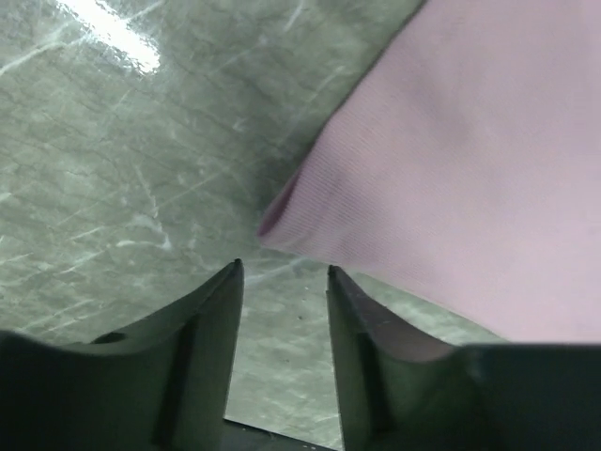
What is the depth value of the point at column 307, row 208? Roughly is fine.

18 cm

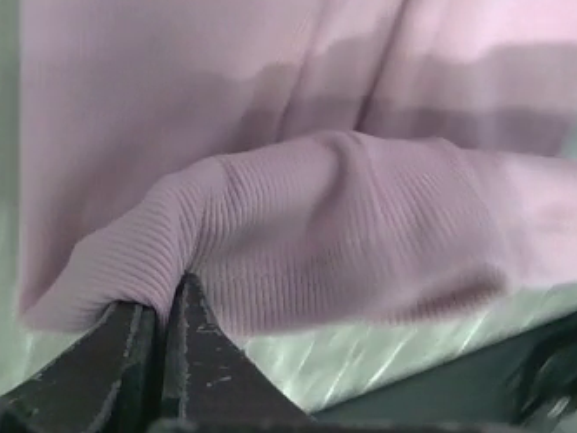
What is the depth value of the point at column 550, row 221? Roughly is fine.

20 cm

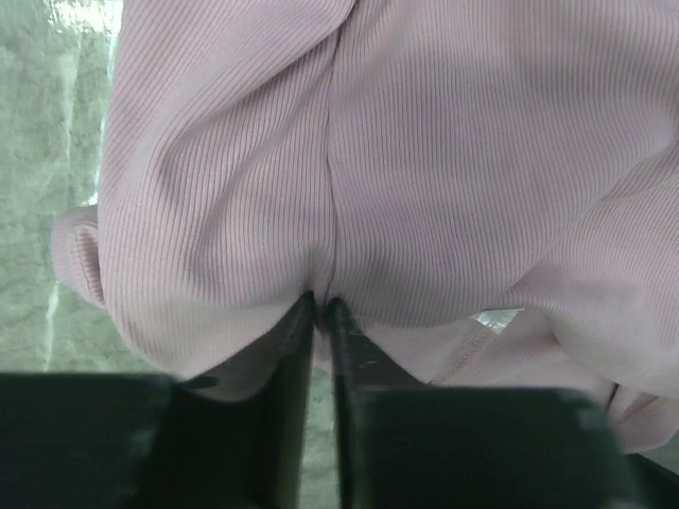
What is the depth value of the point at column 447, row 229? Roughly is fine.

14 cm

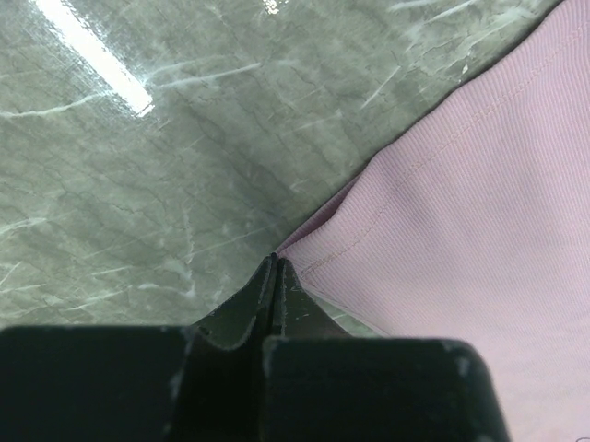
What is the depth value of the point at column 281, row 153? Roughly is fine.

14 cm

